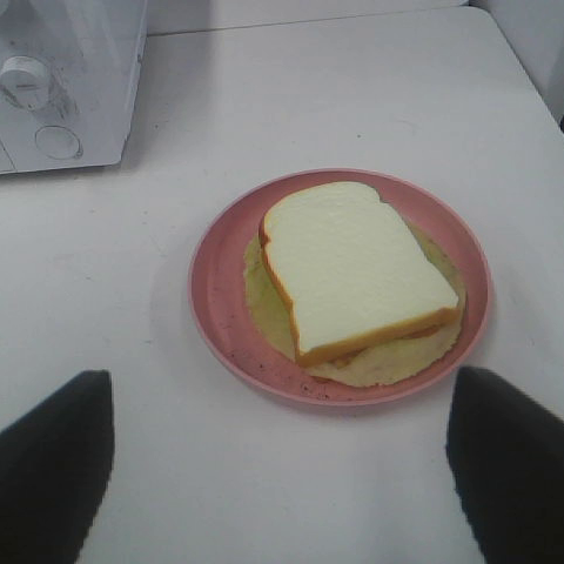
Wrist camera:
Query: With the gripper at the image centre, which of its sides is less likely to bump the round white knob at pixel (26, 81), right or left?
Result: right
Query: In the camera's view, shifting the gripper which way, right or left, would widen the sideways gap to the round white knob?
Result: right
